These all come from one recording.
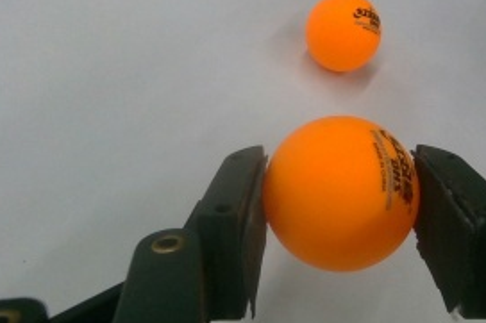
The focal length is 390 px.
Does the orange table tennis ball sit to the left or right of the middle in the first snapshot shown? right
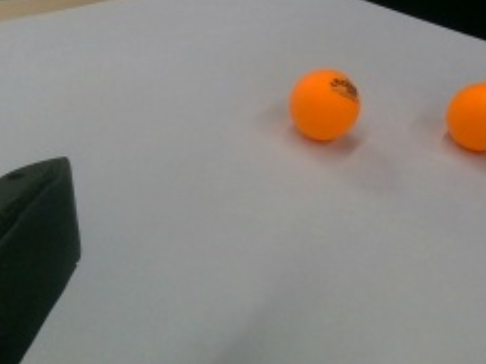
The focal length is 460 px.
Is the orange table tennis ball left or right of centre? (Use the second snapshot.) right
